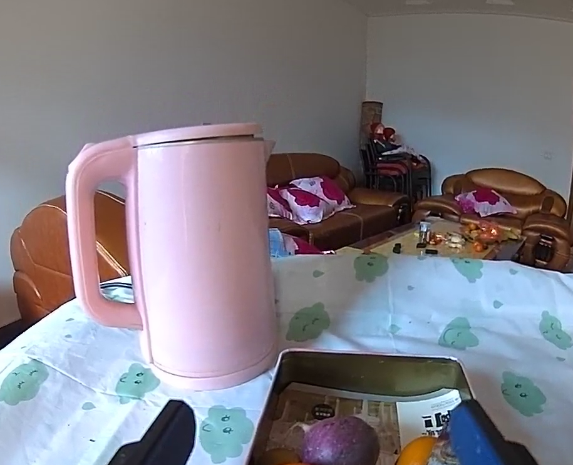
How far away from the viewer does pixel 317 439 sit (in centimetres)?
20.0

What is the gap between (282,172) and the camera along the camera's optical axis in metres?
3.21

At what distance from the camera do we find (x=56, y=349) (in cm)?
33.5

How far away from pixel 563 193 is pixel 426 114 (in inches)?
73.19

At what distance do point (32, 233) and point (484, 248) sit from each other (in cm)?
225.1

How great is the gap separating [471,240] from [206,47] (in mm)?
2423

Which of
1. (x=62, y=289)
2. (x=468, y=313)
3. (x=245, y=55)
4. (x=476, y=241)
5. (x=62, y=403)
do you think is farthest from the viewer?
(x=245, y=55)

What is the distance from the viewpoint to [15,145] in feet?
5.95

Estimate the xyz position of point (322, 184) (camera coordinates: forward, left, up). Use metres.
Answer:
(3.225, -0.295, 0.406)

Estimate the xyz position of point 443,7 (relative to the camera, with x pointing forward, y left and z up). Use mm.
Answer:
(3732, -1742, 2785)

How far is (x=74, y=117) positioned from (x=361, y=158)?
3.41m

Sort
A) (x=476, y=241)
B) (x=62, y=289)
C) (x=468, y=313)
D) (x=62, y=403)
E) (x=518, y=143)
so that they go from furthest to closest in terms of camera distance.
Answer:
1. (x=518, y=143)
2. (x=476, y=241)
3. (x=62, y=289)
4. (x=468, y=313)
5. (x=62, y=403)

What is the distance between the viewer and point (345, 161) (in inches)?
176.56

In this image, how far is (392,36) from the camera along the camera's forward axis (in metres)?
4.33

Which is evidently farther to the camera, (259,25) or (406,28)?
(406,28)

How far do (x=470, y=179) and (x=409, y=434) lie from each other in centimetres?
398.5

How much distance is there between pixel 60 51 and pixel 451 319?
8.406 ft

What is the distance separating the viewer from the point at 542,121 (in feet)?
11.35

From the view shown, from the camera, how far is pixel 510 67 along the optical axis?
11.673 ft

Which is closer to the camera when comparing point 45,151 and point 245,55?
point 45,151

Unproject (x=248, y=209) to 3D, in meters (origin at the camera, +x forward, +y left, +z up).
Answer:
(0.325, 0.032, 0.019)

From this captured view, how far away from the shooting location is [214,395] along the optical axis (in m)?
0.31

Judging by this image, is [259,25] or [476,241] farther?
[259,25]
